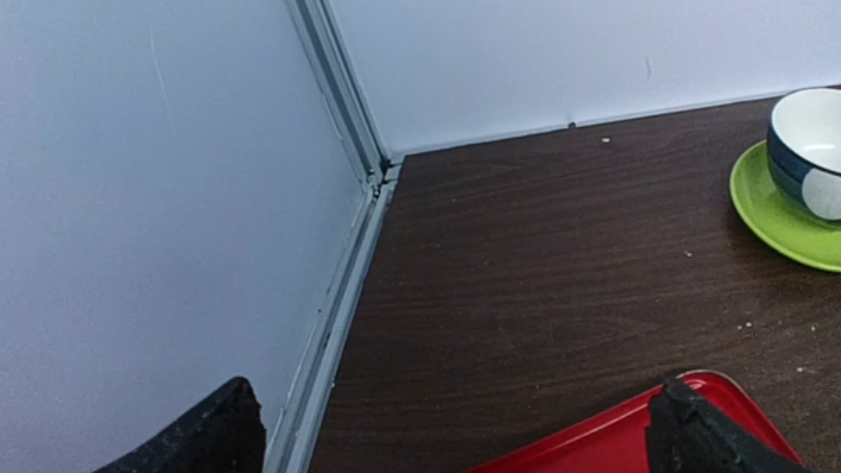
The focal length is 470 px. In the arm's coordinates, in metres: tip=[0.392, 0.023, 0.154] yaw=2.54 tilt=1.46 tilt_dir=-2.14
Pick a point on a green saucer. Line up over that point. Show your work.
Green saucer: at (815, 244)
Spot straight below the gripper: below the image
Gap right in the image ≈ 0.210 m
Gap up in the image ≈ 0.131 m
Image right, in the arm's axes = (cos(yaw), sin(yaw)) = (cos(2.54), sin(2.54)) = (-0.824, 0.566)
Image up, in the arm's axes = (-sin(yaw), cos(yaw)) = (-0.566, -0.824)
Move = gap right · image right + gap up · image up = 0.210 · (-0.824, 0.566) + 0.131 · (-0.566, -0.824) = (-0.247, 0.011) m
Target = tip + move = (0.392, 0.023) + (-0.247, 0.011) = (0.145, 0.034) m
Length of the move = √((-0.247)² + 0.011²) = 0.247 m
Already lined up (within 0.02 m)? 0.247 ≥ 0.02, so no
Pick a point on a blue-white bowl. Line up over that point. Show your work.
Blue-white bowl: at (826, 133)
Spot straight below the gripper: below the image
Gap right in the image ≈ 0.264 m
Gap up in the image ≈ 0.198 m
Image right, in the arm's axes = (cos(yaw), sin(yaw)) = (cos(2.54), sin(2.54)) = (-0.824, 0.566)
Image up, in the arm's axes = (-sin(yaw), cos(yaw)) = (-0.566, -0.824)
Move = gap right · image right + gap up · image up = 0.264 · (-0.824, 0.566) + 0.198 · (-0.566, -0.824) = (-0.330, -0.014) m
Target = tip + move = (0.392, 0.023) + (-0.330, -0.014) = (0.062, 0.009) m
Length of the move = √((-0.330)² + (-0.014)²) = 0.330 m
Already lined up (within 0.02 m)? 0.330 ≥ 0.02, so no
